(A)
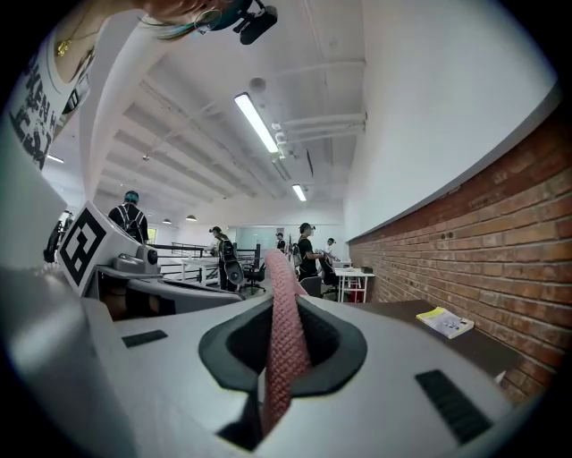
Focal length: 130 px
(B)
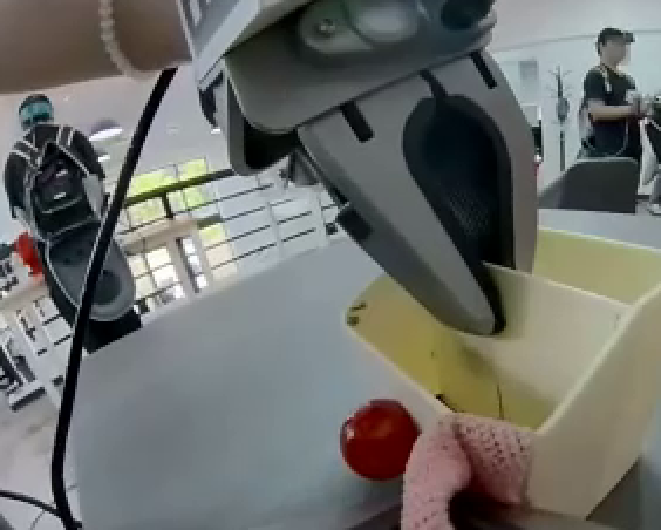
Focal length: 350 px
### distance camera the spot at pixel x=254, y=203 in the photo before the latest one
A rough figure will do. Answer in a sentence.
Relative to the camera, the spot at pixel x=254, y=203 in the photo before the latest one sits at a depth of 5.6 meters.

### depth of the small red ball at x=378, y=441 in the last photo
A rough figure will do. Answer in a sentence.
From the lens, the small red ball at x=378, y=441 in the last photo is about 0.1 meters away.

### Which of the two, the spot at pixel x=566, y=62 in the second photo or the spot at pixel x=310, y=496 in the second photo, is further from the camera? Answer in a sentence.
Comparing the spot at pixel x=566, y=62 in the second photo with the spot at pixel x=310, y=496 in the second photo, the object at greater depth is the spot at pixel x=566, y=62 in the second photo.

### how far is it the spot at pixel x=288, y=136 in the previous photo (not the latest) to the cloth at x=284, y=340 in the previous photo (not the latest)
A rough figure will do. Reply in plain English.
Straight-line distance, the spot at pixel x=288, y=136 in the previous photo (not the latest) to the cloth at x=284, y=340 in the previous photo (not the latest): 2.3 meters.

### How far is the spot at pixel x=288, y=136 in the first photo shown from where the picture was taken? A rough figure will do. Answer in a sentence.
From the look of it, the spot at pixel x=288, y=136 in the first photo shown is 1.9 meters from the camera.

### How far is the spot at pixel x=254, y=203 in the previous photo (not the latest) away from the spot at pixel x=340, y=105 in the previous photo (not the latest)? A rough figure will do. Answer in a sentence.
Measured point to point, the spot at pixel x=254, y=203 in the previous photo (not the latest) and the spot at pixel x=340, y=105 in the previous photo (not the latest) are 4.7 meters apart.

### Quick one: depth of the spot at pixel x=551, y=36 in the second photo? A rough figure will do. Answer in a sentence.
From where the picture was taken, the spot at pixel x=551, y=36 in the second photo is about 3.7 meters away.

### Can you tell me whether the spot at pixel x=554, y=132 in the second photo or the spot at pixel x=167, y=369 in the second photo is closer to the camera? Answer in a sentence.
Comparing the spot at pixel x=554, y=132 in the second photo with the spot at pixel x=167, y=369 in the second photo, the nearer to the camera is the spot at pixel x=167, y=369 in the second photo.

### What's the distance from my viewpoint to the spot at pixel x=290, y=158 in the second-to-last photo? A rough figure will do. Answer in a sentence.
Relative to the camera, the spot at pixel x=290, y=158 in the second-to-last photo sits at a depth of 2.5 meters.

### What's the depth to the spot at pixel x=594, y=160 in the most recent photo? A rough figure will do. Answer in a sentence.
The spot at pixel x=594, y=160 in the most recent photo appears at a camera distance of 0.9 meters.

